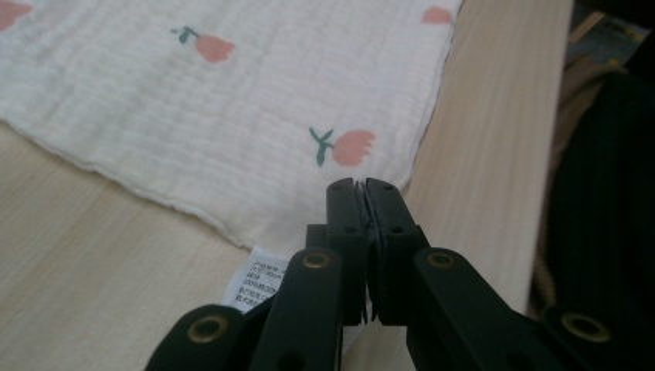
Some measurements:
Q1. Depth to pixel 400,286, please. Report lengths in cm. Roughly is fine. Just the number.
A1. 8

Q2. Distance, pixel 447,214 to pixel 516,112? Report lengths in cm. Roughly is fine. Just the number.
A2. 7

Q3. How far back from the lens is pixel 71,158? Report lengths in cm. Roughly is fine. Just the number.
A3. 11

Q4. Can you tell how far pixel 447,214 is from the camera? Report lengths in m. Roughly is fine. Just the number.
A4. 0.13

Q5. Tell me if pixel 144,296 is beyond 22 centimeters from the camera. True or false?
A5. false

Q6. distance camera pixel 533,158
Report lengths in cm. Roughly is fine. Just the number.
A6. 15

